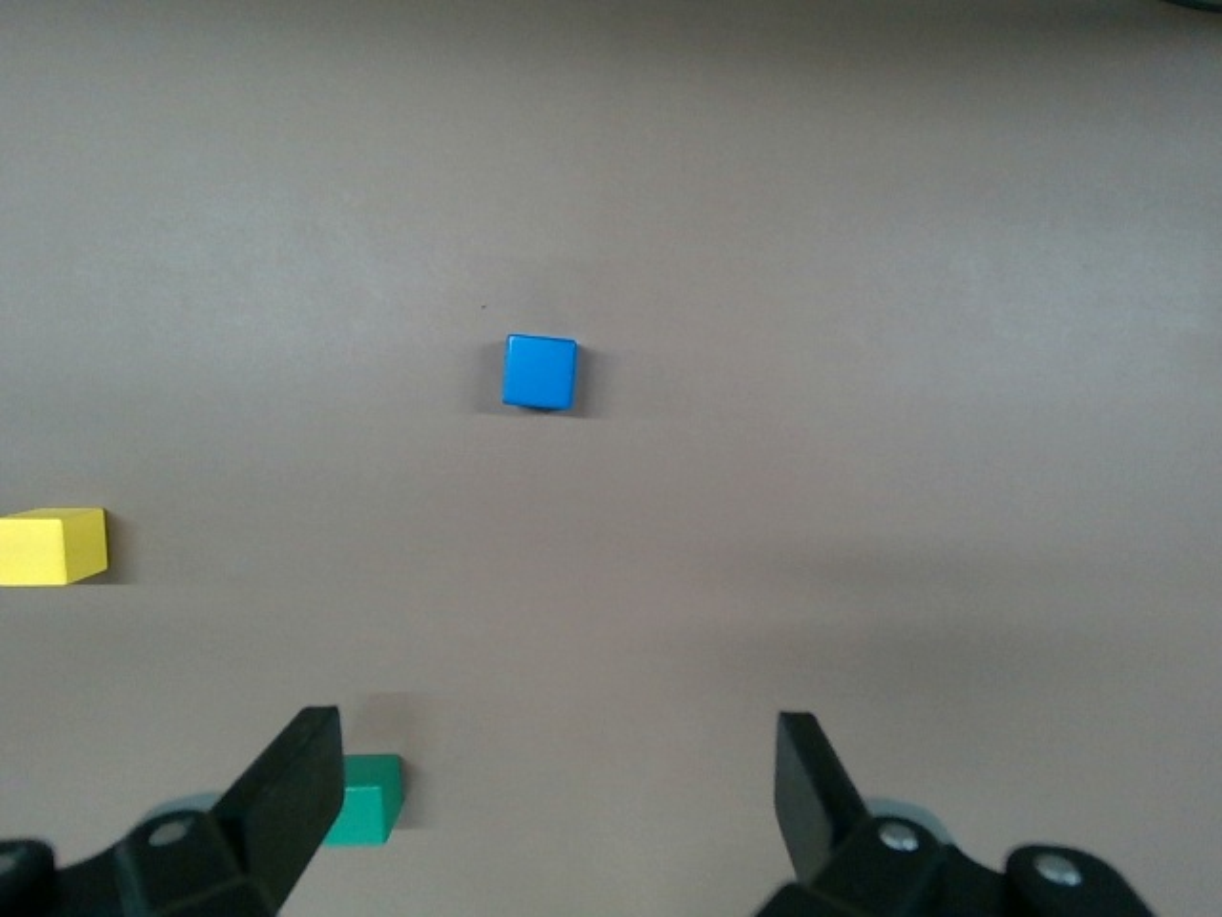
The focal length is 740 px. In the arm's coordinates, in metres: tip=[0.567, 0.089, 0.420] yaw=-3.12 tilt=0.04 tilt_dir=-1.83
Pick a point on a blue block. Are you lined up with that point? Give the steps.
Blue block: at (539, 369)
Spot straight below the gripper: (591, 495)
Error right in the picture ≈ -0.035 m
Error up in the picture ≈ 0.098 m
Picture right, in the arm's axes = (cos(yaw), sin(yaw)) = (cos(-3.12), sin(-3.12)) = (-1.000, -0.022)
Picture up, in the arm's axes = (-sin(yaw), cos(yaw)) = (0.022, -1.000)
Move = error right × picture right + error up × picture up = -0.035 × (-1.000, -0.022) + 0.098 × (0.022, -1.000) = (0.037, -0.097) m
Target = tip + move = (0.567, 0.089) + (0.037, -0.097) = (0.604, -0.008) m
Length of the move = √(0.037² + (-0.097)²) = 0.104 m
Lined up (within 0.02 m)? 0.104 ≥ 0.02, so no
